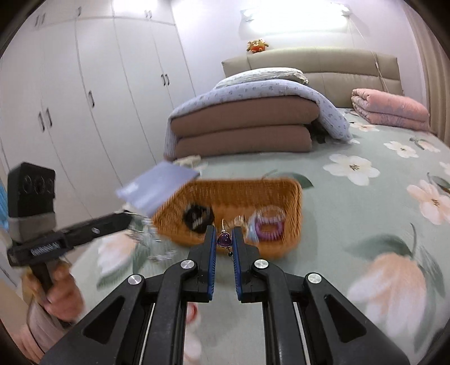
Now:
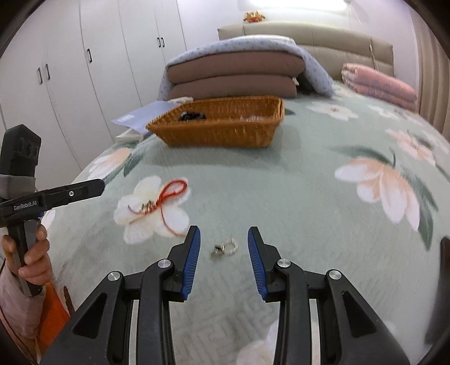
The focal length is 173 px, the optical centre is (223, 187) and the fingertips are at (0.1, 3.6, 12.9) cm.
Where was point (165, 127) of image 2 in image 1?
[170, 234]
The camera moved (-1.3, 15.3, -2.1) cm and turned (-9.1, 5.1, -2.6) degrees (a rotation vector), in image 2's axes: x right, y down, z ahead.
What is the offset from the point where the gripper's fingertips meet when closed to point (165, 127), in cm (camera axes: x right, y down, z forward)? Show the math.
In image 1: (170, 234)
Lens distortion: too large to triangulate
Estimated depth ~ 30.9 cm
Right of the camera ~ -11.4 cm
Down from the camera ~ -11.7 cm
Offset = (right, down, depth) - fingertips = (-11.4, -11.7, 30.9) - (0.1, 3.6, 12.9) = (-11.5, -15.3, 18.0) cm
If I closed now, would that point be between the fingertips? no
